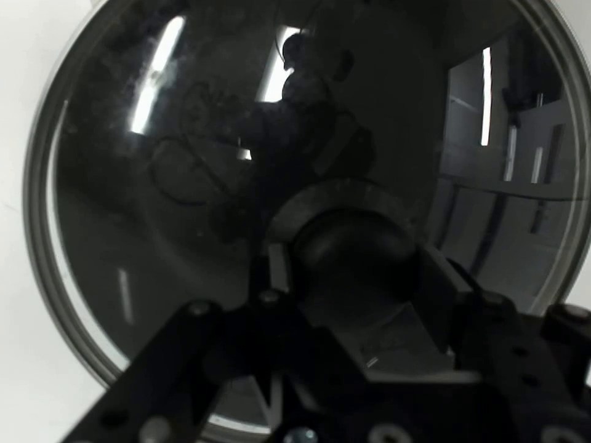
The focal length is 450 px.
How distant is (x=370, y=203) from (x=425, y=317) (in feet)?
0.147

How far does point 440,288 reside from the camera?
14.8cm

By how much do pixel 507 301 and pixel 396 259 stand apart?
0.040 meters

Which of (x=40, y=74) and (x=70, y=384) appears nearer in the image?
(x=40, y=74)

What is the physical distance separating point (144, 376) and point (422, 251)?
0.108 m

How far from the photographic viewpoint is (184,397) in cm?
9.2

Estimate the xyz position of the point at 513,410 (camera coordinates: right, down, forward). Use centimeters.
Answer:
(3.8, 3.3, 8.1)

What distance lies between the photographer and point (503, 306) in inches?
4.99

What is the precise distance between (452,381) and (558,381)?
0.064 feet

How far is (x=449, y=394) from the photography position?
9.5cm

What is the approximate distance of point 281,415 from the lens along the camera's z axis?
0.343 feet

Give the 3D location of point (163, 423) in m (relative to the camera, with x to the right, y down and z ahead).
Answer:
(-0.025, 0.038, 0.082)

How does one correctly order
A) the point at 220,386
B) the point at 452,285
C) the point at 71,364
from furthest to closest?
1. the point at 71,364
2. the point at 452,285
3. the point at 220,386

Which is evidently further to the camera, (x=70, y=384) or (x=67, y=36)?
(x=70, y=384)

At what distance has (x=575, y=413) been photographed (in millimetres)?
81

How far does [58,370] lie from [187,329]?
0.283 metres

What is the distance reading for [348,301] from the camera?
16.2cm

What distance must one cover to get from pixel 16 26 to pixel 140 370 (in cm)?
27.2

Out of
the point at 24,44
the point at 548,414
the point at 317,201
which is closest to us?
the point at 548,414

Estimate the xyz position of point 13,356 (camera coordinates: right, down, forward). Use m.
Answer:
(-0.210, 0.101, 0.322)

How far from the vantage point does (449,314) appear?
14.1cm

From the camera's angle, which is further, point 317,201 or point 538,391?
point 317,201

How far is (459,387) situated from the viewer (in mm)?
97
